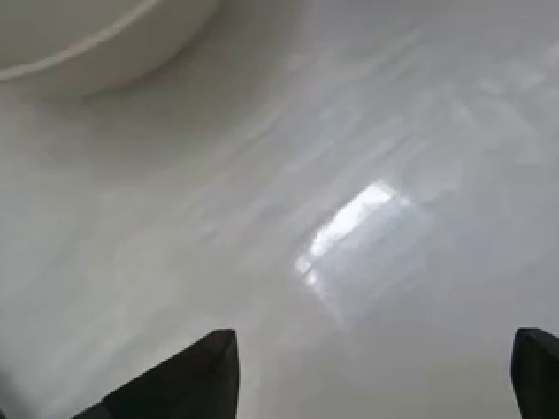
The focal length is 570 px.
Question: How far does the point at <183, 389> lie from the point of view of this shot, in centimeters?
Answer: ~7.9 cm

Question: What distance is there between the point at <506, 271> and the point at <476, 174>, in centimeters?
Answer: ~3.9 cm

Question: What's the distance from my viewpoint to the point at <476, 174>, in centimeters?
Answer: ~21.6 cm

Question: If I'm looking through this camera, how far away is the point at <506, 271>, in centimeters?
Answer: ~20.6 cm

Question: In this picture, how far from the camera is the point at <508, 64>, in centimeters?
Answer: ~22.3 cm

